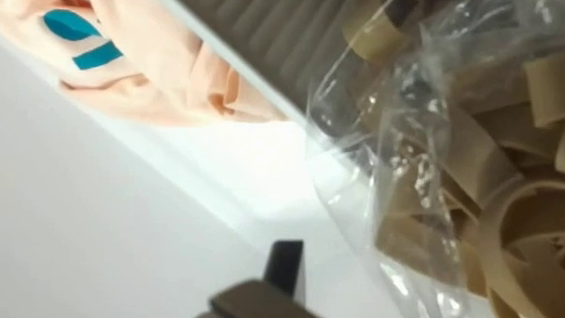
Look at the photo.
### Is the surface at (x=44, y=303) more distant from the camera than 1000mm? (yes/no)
No

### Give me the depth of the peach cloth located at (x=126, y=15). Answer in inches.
Somewhere near 13.9in.

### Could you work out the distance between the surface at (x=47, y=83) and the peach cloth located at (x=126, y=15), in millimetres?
~163mm

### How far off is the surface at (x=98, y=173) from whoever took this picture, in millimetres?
Looks like 495mm.

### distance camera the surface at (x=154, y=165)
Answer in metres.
The surface at (x=154, y=165) sits about 0.513m away.

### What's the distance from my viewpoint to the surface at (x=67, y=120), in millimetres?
Close to 493mm.

